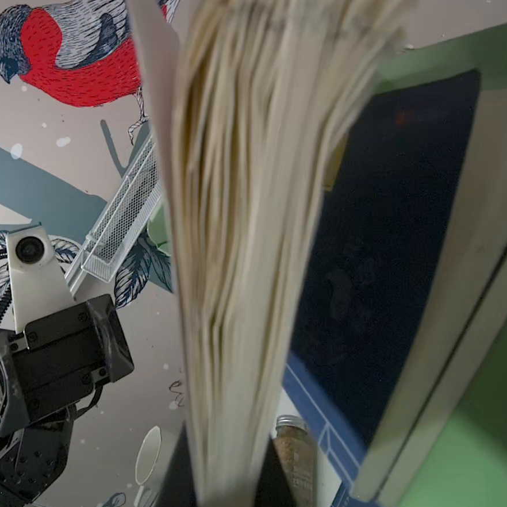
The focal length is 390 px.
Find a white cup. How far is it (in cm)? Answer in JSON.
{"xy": [151, 466], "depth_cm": 64.6}
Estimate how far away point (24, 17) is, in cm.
62.9
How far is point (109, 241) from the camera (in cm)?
67.3
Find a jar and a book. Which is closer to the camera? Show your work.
Jar: at (296, 449), depth ≈ 49.6 cm
Book: at (461, 172), depth ≈ 11.5 cm
Compare the depths: 11.5 < 49.6
Closer: book
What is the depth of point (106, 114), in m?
0.68
